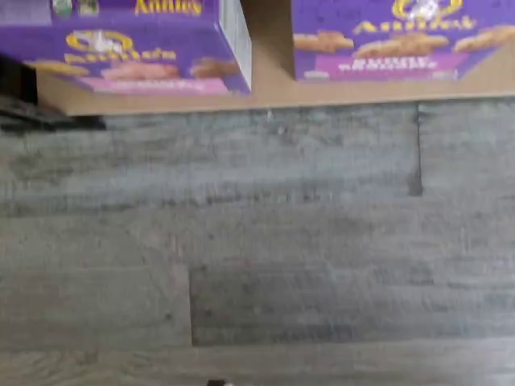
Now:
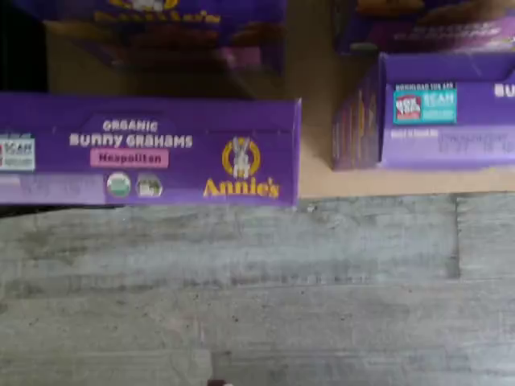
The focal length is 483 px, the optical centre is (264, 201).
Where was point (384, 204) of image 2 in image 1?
[350, 126]
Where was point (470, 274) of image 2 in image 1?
[432, 191]
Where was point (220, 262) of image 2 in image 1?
[197, 183]
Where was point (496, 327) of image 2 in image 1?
[458, 242]
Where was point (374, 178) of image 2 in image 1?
[333, 87]
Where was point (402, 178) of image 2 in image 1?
[359, 86]
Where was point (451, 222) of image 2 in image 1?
[414, 142]
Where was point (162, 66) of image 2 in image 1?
out of view
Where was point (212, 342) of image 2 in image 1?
[189, 258]
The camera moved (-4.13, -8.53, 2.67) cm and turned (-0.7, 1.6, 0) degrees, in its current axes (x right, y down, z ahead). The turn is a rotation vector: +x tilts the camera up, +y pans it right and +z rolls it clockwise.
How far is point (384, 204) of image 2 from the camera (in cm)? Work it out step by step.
Same point in image 1: (350, 126)
Lens distortion: small
Corrected for the turn = (350, 126) rotated by (0.7, -1.6, 0) degrees = (336, 120)
Disparity in y = 120 - 204 = -84 px
Pixels from centre = 120 - 201 = -81 px
Depth = (focal length * move down - pixels from centre * move ahead) / disparity = (483 * (-8.53) - (-81) * 2.67) / (-84) = (-4119.99 - (-216.27)) / (-84) = -3903.72 / (-84) = 46.5 cm
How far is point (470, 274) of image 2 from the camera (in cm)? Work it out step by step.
Same point in image 1: (432, 191)
Lens distortion: small
Corrected for the turn = (432, 191) rotated by (0.7, -1.6, 0) degrees = (417, 185)
Disparity in y = 185 - 274 = -89 px
Pixels from centre = 185 - 201 = -16 px
Depth = (focal length * move down - pixels from centre * move ahead) / disparity = (483 * (-8.53) - (-16) * 2.67) / (-89) = (-4119.99 - (-42.72)) / (-89) = -4077.27 / (-89) = 45.8 cm
